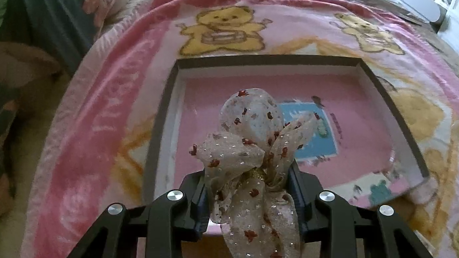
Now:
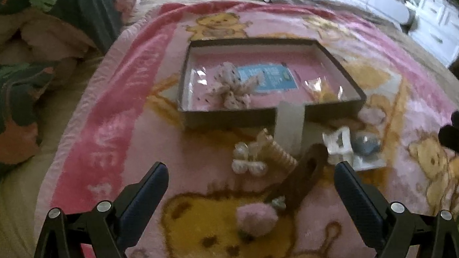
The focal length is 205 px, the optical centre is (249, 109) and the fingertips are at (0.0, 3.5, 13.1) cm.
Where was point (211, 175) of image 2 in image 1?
out of view
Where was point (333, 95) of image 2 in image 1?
[383, 160]
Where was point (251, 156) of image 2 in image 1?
out of view
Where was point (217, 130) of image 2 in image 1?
[210, 242]
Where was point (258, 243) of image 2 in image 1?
out of view
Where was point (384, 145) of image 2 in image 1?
[432, 235]
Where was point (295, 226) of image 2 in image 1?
out of view
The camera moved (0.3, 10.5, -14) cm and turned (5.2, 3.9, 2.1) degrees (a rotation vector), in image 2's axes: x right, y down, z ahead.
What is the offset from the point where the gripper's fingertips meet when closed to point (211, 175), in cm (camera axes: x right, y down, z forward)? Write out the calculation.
In image 1: out of view, so can't triangulate
Depth by eye: about 23.0 cm
Right of the camera: about -4.5 cm
Down from the camera: about 7.9 cm
From the fingertips = (right, down, depth) - fingertips = (-4.5, 7.9, 23.0) - (0.0, 3.5, 13.1) = (-4.5, 4.4, 9.9) cm
Is that point where the fingertips would close? no
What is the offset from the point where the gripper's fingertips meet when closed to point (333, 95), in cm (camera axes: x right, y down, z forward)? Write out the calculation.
In image 1: (383, 160)
Lens distortion: too large to triangulate
Depth by eye: about 33.5 cm
Right of the camera: about 14.5 cm
Down from the camera: about -2.4 cm
From the fingertips = (right, down, depth) - fingertips = (14.5, -2.4, 33.5) - (0.0, 3.5, 13.1) = (14.5, -5.9, 20.4) cm
Is that point where the fingertips would close? no
